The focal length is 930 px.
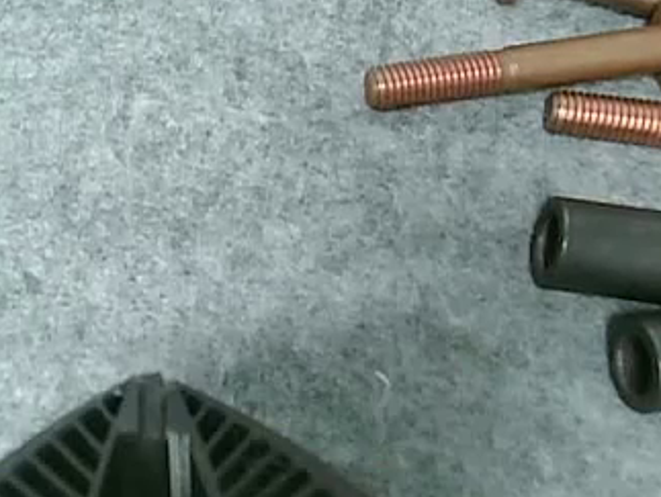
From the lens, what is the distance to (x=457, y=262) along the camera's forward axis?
0.490 feet

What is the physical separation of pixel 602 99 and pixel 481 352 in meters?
0.045

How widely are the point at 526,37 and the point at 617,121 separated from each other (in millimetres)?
23

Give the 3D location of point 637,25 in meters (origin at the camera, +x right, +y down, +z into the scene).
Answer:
(0.053, -0.039, 0.171)

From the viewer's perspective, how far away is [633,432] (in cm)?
14.6

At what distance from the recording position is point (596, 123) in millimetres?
154

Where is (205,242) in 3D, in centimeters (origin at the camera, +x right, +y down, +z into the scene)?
(-1.9, -0.1, 14.3)

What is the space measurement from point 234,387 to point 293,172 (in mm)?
36

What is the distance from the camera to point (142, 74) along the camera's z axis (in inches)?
5.68

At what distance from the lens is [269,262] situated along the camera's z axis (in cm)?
14.5

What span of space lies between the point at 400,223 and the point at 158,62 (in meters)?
0.046

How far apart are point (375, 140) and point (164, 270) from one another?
1.59 inches

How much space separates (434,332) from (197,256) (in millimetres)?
38

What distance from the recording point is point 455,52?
6.34 inches

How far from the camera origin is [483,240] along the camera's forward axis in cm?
15.1

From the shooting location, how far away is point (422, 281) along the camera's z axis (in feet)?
0.493

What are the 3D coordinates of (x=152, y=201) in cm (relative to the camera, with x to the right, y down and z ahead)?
(-2.7, -0.7, 14.1)

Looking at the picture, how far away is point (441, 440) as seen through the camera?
0.140 metres
